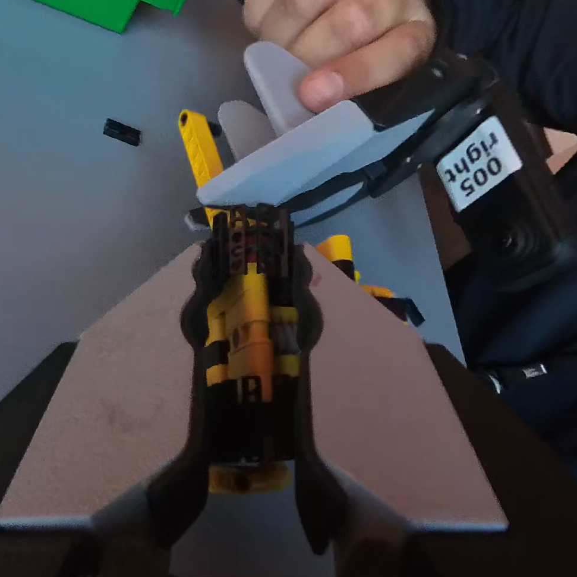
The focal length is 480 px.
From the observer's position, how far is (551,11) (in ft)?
1.266

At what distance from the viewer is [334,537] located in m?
0.075

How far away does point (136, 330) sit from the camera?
0.095 meters

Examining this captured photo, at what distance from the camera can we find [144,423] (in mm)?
75

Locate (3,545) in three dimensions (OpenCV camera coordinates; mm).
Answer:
(-37, 33, 58)

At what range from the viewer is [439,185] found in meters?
0.530

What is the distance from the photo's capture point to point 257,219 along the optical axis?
0.442ft

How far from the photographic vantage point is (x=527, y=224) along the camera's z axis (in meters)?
0.231

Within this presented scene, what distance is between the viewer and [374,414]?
8.0cm

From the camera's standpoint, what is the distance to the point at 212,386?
125 millimetres
